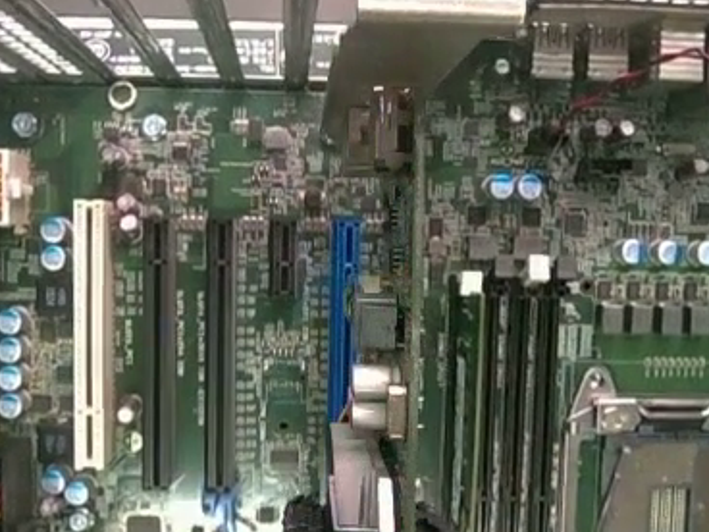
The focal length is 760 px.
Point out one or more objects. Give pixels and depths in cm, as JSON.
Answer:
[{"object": "CPU socket", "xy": [675, 498], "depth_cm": 26.6}, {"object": "motherboard", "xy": [251, 401], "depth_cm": 25.3}, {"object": "gpu", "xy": [363, 498], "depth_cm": 13.5}]

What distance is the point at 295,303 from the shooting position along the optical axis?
253mm

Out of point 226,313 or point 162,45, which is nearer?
point 162,45

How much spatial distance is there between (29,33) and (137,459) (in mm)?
138

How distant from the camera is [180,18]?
177 mm

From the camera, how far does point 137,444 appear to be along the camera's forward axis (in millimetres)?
249

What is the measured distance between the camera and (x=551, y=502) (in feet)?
0.861

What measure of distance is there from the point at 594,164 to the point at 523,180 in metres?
0.023

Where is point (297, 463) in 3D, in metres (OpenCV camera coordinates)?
(-0.019, 0.067, 0.254)

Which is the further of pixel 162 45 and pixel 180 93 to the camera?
pixel 180 93

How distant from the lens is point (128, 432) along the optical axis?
0.248m

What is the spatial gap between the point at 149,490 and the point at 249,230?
0.307 ft

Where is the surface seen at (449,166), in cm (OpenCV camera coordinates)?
(3.2, -3.3, 25.7)

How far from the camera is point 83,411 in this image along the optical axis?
23.5 centimetres

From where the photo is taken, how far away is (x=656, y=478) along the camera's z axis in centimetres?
26.4

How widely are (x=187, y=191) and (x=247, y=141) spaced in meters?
0.026

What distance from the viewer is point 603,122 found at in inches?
9.76
